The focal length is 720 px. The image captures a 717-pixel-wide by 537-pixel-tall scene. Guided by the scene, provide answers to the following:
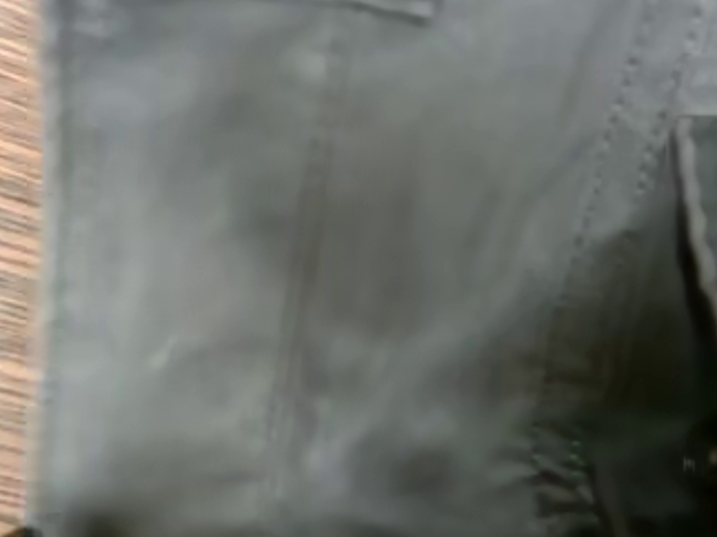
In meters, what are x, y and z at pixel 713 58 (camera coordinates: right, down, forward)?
(0.058, -0.034, 0.123)

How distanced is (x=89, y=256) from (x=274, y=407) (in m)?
0.040

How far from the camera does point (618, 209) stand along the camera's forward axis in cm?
12.5

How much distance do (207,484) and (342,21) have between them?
0.080 meters

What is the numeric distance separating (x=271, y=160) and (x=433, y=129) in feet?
0.086

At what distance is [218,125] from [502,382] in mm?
65

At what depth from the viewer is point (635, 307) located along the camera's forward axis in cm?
12.9

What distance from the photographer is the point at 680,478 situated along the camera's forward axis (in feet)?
0.446

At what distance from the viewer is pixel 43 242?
0.372ft

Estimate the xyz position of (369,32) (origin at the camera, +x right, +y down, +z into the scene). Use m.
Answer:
(0.001, -0.035, 0.111)

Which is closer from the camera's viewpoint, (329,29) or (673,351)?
(329,29)

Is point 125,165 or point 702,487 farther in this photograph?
point 702,487

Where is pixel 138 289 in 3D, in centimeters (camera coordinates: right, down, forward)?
(-3.6, 0.3, 11.5)

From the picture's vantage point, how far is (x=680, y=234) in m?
0.128

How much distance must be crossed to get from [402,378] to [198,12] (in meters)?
0.067

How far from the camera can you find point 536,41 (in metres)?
0.116

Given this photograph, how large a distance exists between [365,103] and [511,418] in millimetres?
60

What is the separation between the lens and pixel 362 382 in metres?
0.124

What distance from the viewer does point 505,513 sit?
0.432 feet

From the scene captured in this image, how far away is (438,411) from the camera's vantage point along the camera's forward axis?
0.127m

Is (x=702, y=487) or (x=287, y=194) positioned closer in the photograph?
(x=287, y=194)
